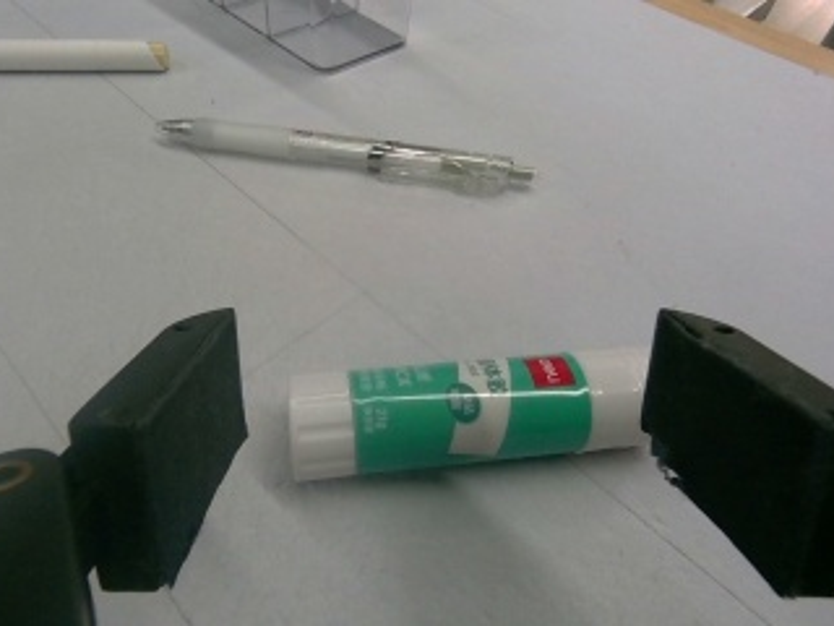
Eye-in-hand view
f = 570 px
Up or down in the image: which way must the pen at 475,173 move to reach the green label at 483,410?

down

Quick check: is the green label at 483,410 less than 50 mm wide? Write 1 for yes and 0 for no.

1

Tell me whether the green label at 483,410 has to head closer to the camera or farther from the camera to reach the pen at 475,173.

farther

